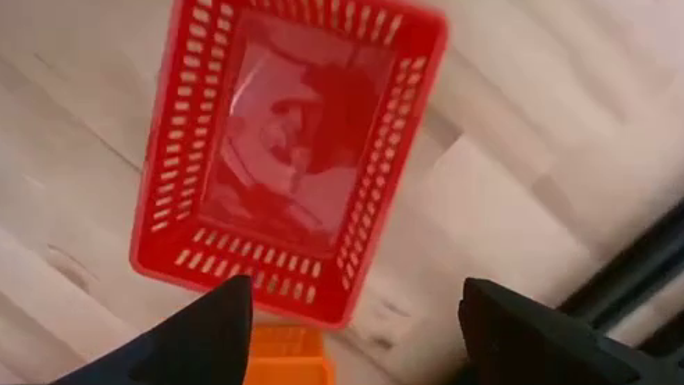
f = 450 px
How far does the basket at (288, 142) lie from the point of view of this shot? [centimetres] Tell me briefly.
The distance between the lens and the basket at (288, 142) is 25.5 cm.
camera to point (547, 236) distance pls
[centimetres] Tell me briefly.
Point (547, 236) is at a depth of 26.4 cm.
Depth to point (259, 357), please. [centimetres] Tell me briefly.
Point (259, 357) sits 23.3 cm from the camera.
How far is point (448, 371) from me, looking through this camera? [centimetres] Tell me briefly.
The range from the camera to point (448, 371) is 28.2 cm.
